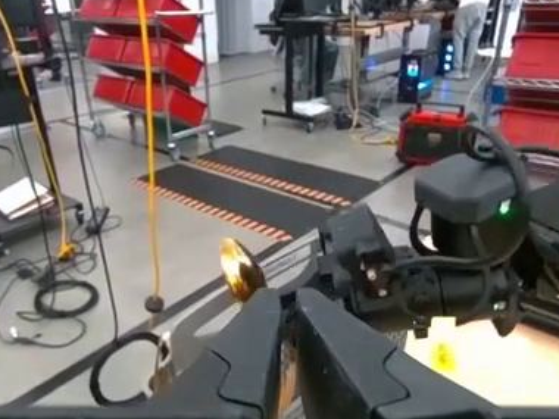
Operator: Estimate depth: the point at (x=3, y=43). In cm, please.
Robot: The camera is 218.5 cm from the point at (x=3, y=43).
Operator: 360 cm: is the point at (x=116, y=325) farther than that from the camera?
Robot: No
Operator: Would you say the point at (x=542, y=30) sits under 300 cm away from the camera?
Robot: Yes
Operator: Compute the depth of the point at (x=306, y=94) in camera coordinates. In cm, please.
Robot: Somewhere near 444.1 cm.
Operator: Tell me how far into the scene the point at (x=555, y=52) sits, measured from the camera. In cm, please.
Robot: Somewhere near 220.0 cm.
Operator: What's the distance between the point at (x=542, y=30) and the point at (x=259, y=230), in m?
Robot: roughly 1.657 m
